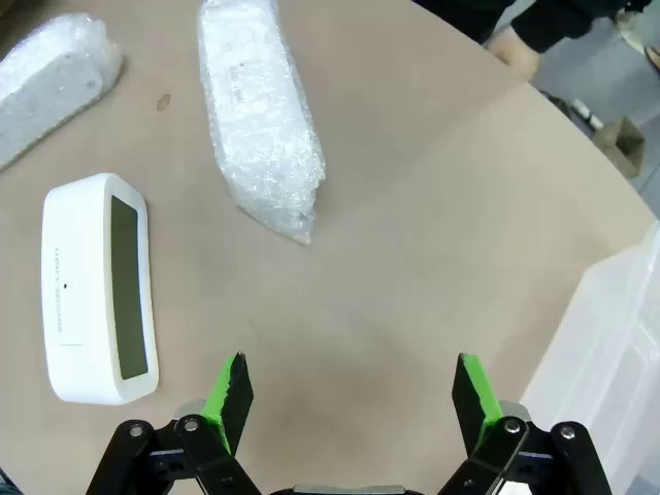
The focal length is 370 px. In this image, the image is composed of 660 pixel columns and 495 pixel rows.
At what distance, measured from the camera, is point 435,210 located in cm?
27.4

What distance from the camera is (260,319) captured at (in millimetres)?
249

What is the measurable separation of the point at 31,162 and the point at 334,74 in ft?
0.92

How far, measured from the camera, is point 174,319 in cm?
24.3

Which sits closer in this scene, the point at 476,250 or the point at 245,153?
the point at 245,153

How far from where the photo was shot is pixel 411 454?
0.796 feet

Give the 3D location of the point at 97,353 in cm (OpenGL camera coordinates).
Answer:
(-12.3, -5.2, -16.7)

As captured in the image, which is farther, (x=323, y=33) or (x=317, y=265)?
(x=323, y=33)

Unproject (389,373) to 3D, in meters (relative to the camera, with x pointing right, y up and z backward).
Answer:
(0.041, -0.083, -0.251)

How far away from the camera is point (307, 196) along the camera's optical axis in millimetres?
203

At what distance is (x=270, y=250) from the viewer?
0.846 ft

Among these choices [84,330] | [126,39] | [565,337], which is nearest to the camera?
[84,330]

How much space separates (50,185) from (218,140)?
183mm

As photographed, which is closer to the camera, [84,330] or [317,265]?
[84,330]

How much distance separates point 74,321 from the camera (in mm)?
168

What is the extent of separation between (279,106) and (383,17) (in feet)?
0.66

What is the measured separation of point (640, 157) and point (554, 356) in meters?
1.57

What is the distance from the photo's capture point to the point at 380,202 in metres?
0.27

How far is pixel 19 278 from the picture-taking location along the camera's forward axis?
23.3 cm

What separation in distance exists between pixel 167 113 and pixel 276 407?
23.9 cm

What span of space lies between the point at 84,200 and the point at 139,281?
6.6 cm

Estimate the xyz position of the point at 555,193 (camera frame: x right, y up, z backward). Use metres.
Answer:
(0.201, 0.056, -0.290)

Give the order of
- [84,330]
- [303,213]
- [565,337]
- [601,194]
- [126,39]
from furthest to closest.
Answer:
[601,194] → [126,39] → [565,337] → [303,213] → [84,330]
